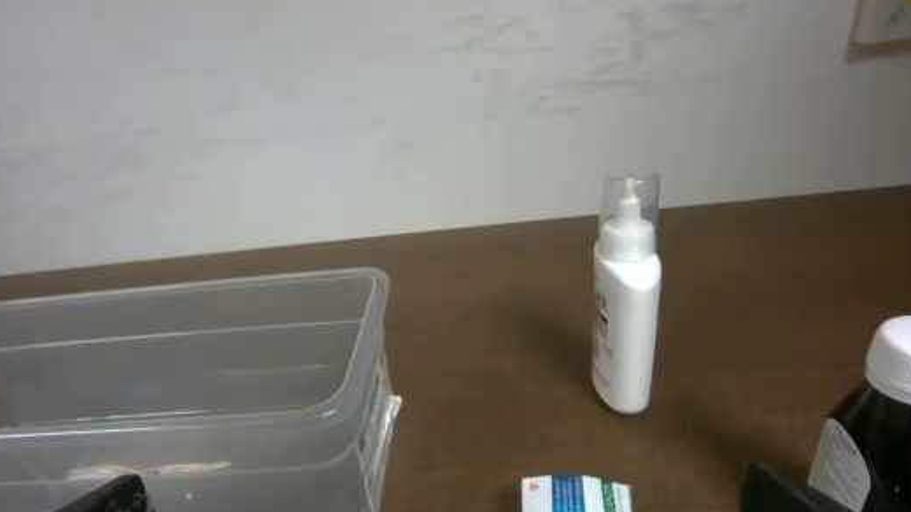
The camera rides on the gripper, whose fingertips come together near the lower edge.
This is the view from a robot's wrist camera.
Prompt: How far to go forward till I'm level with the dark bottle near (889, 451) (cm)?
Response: Close to 9.7 cm.

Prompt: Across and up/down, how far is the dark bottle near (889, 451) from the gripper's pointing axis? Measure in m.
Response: The sideways and vertical offset from the gripper's axis to the dark bottle near (889, 451) is 0.173 m right and 0.068 m down.

